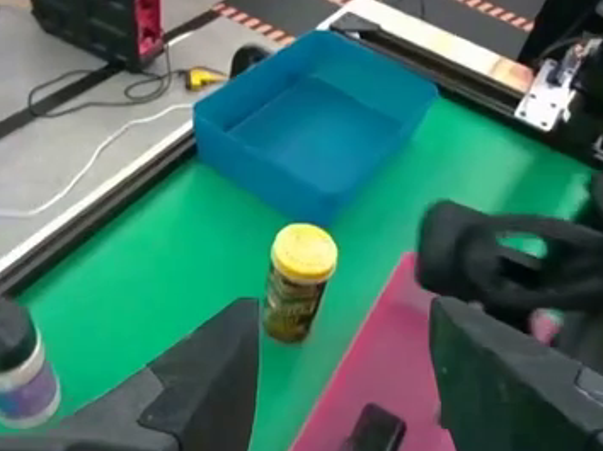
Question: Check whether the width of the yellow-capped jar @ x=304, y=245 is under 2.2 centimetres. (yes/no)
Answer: No

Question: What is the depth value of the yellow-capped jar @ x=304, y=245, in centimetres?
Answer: 42.3 centimetres or so.

